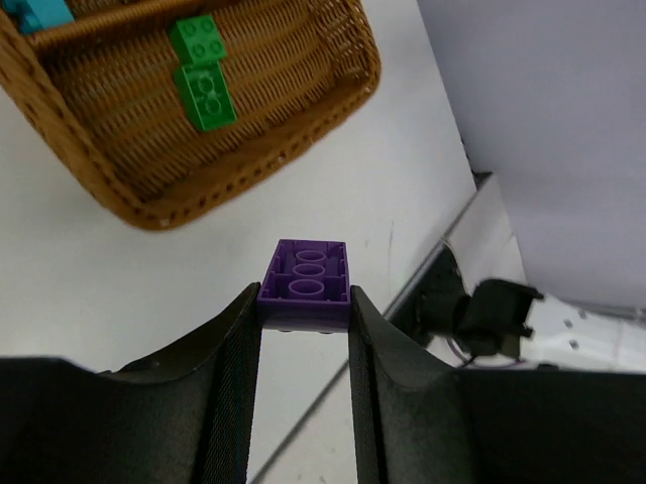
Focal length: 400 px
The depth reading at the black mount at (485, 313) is 0.44m.
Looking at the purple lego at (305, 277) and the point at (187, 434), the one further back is the purple lego at (305, 277).
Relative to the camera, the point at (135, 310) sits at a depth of 0.30m.
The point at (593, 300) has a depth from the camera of 0.72m.
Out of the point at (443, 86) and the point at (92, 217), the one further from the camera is the point at (443, 86).
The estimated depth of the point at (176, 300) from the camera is 0.32m.
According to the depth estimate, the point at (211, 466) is 0.08m from the camera.
